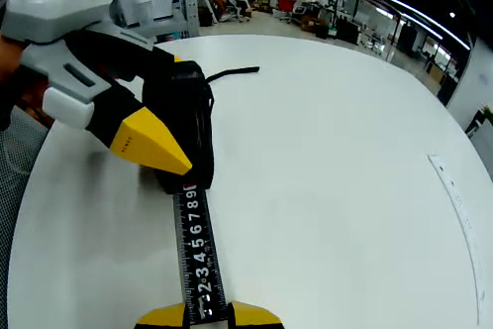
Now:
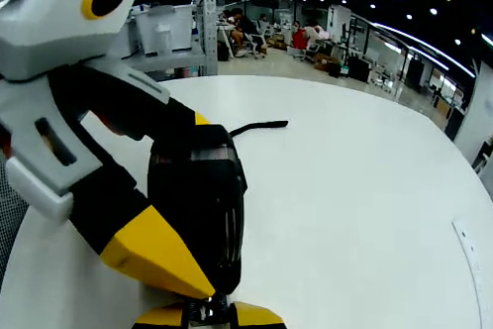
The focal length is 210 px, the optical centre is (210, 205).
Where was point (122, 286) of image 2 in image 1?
[123, 200]
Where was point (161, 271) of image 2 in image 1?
[154, 146]
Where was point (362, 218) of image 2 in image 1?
[330, 141]
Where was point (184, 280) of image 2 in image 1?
[169, 152]
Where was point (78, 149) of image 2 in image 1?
[95, 78]
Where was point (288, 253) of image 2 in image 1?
[261, 163]
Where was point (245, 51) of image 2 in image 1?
[228, 15]
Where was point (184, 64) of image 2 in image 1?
[166, 31]
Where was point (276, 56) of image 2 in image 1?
[261, 19]
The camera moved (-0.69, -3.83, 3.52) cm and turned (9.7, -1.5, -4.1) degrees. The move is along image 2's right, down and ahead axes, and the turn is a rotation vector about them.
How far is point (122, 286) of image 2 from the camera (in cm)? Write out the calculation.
Same point in image 1: (123, 200)
Lens distortion: too large to triangulate
Depth by eye ≈ 13.2 cm
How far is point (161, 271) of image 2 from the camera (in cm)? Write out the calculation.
Same point in image 1: (154, 146)
Lens distortion: small
Corrected for the turn = (154, 146) rotated by (-9.7, 1.5, 4.1) degrees = (165, 180)
Shift in y = 180 - 271 = -91 px
Pixels from centre = 180 - 205 = -25 px
Depth = (focal length * move down - pixels from centre * move ahead) / shift = (210 * (-3.83) - (-25) * 3.52) / (-91) = (-804.3 - (-88)) / (-91) = -716.3 / (-91) = 7.9 cm
